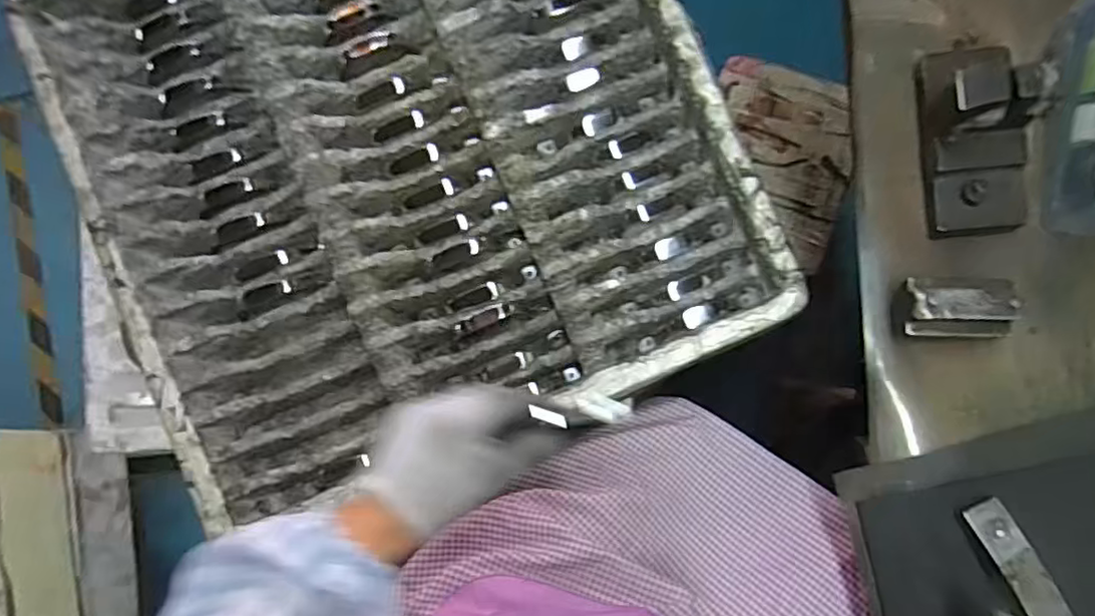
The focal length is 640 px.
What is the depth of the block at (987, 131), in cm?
43.5
